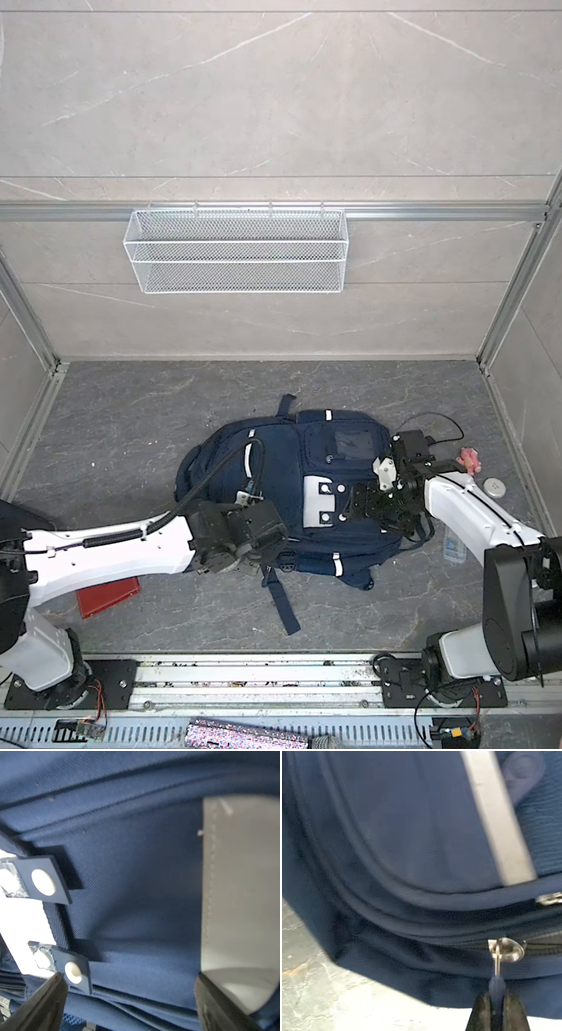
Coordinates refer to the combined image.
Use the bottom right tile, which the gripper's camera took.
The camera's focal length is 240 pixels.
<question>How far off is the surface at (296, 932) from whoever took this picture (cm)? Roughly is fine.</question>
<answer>22 centimetres</answer>
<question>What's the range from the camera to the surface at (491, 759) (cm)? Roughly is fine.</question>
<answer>8 centimetres</answer>
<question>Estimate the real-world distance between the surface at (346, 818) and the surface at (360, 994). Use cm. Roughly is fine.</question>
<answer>13 centimetres</answer>
